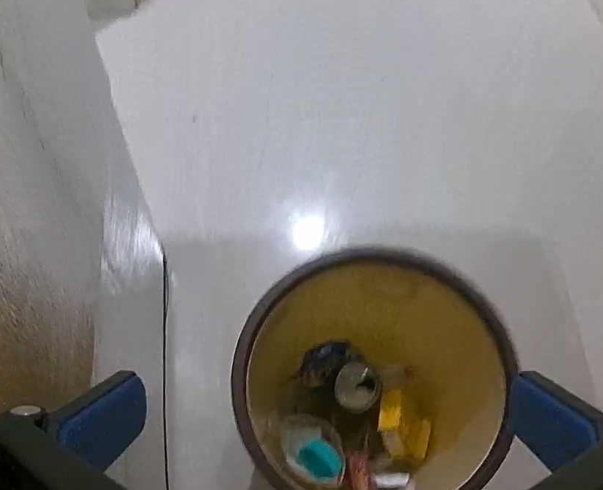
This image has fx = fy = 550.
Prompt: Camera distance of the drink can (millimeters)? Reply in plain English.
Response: About 596 mm.

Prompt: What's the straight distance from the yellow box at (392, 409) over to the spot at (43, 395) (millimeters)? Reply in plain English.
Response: About 409 mm.

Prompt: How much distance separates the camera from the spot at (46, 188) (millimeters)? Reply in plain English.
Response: About 280 mm.

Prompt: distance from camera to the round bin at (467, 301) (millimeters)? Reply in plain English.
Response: That's 490 mm.

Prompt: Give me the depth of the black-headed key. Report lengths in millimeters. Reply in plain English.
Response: I can't answer that: there isn't a black-headed key in the photo.

